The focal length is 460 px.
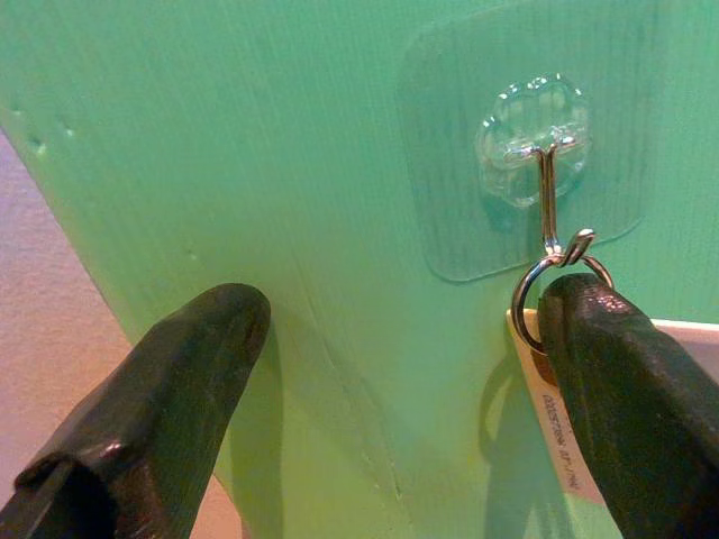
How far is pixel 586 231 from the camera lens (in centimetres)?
9.9

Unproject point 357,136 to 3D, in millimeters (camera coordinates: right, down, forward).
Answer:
(-1, -26, 91)

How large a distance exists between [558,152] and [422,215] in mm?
31

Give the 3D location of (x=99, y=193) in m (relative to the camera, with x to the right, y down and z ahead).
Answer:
(-0.052, -0.015, 0.089)

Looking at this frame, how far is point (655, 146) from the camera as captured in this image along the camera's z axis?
0.10 m

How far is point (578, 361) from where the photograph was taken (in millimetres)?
82

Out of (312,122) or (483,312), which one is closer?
(312,122)

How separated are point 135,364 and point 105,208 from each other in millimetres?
39

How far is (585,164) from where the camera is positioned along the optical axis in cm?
9.8

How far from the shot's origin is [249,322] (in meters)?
0.10

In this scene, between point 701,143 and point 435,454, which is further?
point 435,454

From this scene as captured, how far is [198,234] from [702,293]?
12.4 cm

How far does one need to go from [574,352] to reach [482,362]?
1.39 inches

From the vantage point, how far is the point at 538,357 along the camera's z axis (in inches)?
4.11

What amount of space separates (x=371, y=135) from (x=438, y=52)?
0.02 m

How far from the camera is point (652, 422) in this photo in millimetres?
63

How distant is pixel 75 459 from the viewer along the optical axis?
0.180 feet

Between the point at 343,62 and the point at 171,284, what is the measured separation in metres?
0.06

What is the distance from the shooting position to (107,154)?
8.6 centimetres

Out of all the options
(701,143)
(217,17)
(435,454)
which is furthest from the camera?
(435,454)

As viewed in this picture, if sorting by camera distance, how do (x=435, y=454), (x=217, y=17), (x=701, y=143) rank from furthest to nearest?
1. (x=435, y=454)
2. (x=701, y=143)
3. (x=217, y=17)

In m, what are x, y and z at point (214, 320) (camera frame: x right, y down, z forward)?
(-0.027, 0.009, 0.081)

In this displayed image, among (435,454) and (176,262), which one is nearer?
(176,262)
